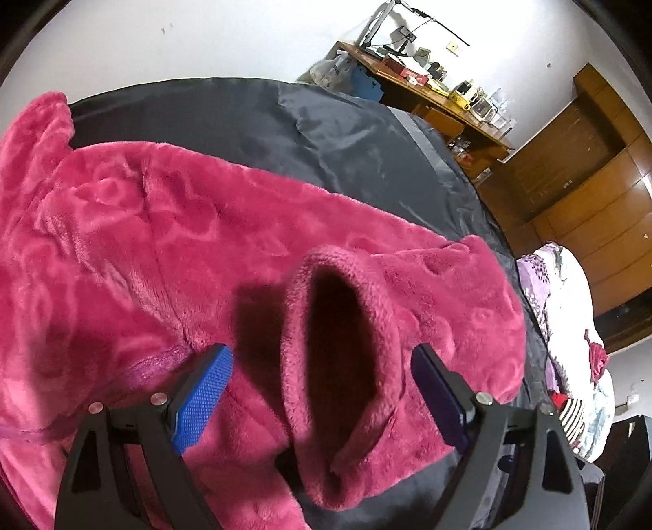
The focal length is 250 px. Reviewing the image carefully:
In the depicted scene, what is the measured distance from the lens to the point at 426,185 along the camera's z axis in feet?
0.914

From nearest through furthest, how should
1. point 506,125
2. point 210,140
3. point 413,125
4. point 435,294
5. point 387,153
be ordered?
point 435,294 → point 210,140 → point 387,153 → point 413,125 → point 506,125

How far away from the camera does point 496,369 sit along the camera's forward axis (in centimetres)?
13.5

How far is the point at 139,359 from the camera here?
98mm

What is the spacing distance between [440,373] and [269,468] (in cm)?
9.1

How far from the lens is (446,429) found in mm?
68

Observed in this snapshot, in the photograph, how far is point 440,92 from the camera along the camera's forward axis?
1111 millimetres

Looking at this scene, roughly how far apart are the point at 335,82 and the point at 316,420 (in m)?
1.501

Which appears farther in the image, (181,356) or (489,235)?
(489,235)

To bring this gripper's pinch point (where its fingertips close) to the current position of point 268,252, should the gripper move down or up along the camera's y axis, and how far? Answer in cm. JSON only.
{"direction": "up", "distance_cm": 5.0}

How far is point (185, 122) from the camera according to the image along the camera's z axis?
0.592 ft

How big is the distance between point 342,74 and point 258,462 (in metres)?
1.526

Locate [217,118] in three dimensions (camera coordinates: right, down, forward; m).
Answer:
(-0.105, -0.159, 0.196)

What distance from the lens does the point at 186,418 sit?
63mm

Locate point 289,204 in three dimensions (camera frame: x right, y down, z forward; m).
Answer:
(-0.024, -0.051, 0.169)

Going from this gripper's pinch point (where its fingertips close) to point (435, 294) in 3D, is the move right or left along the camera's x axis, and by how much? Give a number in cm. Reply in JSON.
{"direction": "right", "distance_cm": 6.9}

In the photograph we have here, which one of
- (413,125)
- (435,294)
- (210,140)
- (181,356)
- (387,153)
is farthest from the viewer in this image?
(413,125)

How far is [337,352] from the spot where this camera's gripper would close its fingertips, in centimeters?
2.3

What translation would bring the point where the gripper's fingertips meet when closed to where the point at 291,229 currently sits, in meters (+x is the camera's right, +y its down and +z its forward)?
(-0.020, -0.066, 0.031)

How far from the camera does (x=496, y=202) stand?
2313 mm

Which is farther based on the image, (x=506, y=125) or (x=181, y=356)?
(x=506, y=125)

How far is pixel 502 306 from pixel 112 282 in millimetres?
262

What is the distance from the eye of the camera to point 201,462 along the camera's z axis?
0.087 meters

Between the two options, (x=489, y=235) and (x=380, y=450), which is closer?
(x=380, y=450)

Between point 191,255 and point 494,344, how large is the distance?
0.655ft

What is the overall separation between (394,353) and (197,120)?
255 millimetres

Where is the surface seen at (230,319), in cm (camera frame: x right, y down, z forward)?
(-4.7, 2.1, 12.1)
